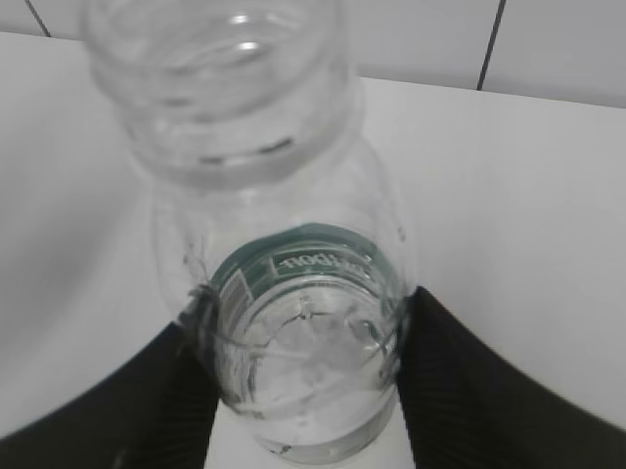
Query: Give me the range from the camera to point <493, 25>.
Result: 13.2 inches.
Query: What depth would a depth sensor at the camera report for point <89, 396>?
Result: 2.9 inches.
Query: Estimate how far from the lens point <45, 372> is.
Result: 11.8 inches.
Query: Say which is nearer to the lens: point <497, 402> or point <156, 323>.
Result: Point <497, 402>.
